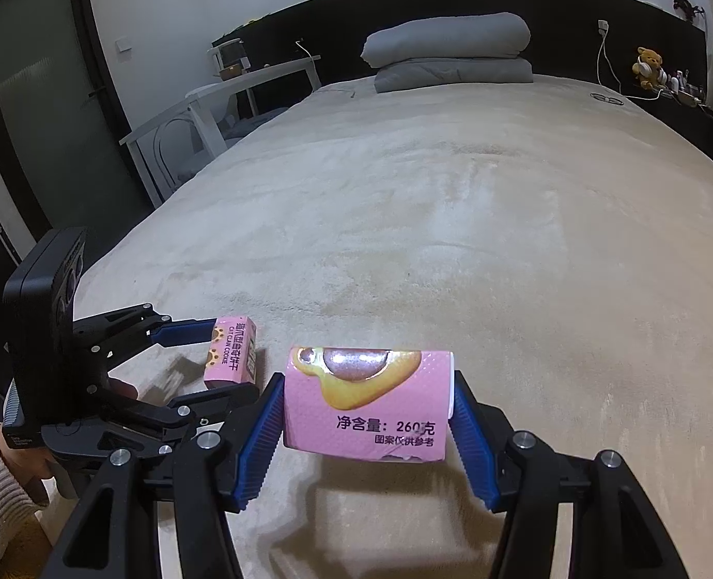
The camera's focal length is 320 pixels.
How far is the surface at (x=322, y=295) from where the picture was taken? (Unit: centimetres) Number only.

25.7

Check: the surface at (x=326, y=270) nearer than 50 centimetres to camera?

Yep.

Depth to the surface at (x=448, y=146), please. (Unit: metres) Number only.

0.414

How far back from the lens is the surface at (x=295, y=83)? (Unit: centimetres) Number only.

156.7

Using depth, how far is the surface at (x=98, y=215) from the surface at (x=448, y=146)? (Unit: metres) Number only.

1.488

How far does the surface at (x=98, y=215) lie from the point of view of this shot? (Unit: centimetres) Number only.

107.8

